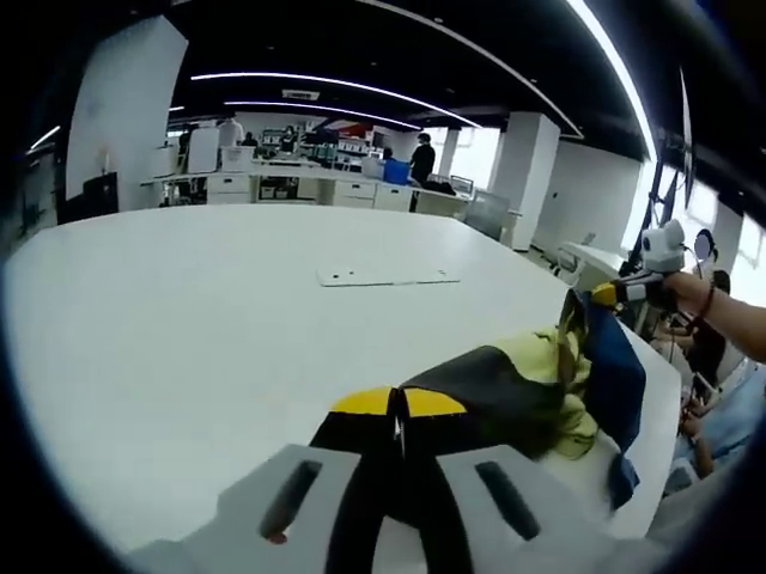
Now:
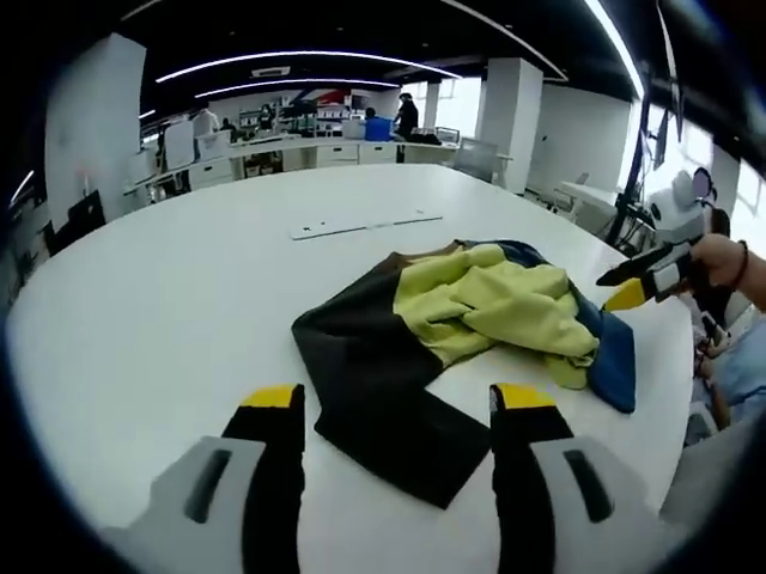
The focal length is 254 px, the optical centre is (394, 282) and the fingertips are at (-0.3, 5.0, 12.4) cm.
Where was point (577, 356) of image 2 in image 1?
[581, 434]
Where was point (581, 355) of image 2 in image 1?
[582, 430]
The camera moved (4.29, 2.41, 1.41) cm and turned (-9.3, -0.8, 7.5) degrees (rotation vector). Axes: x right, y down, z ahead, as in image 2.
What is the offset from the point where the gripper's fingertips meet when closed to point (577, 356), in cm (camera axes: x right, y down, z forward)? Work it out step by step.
In image 1: (581, 434)
Lens distortion: too large to triangulate
Estimated depth: about 17.2 cm
Right of the camera: about 15.9 cm
Down from the camera: about 6.5 cm
From the fingertips = (right, down, depth) - fingertips = (15.9, 6.5, 17.2) - (-0.3, 5.0, 12.4) = (16.2, 1.5, 4.8) cm
Between the fingers? no
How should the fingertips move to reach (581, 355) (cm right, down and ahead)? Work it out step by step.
In image 1: (582, 430)
Lens distortion: too large to triangulate
Estimated depth: about 17.0 cm
Right of the camera: about 16.2 cm
Down from the camera: about 6.3 cm
From the fingertips = (right, down, depth) - fingertips = (16.2, 6.3, 17.0) - (-0.3, 5.0, 12.4) = (16.5, 1.3, 4.6) cm
Between the fingers? no
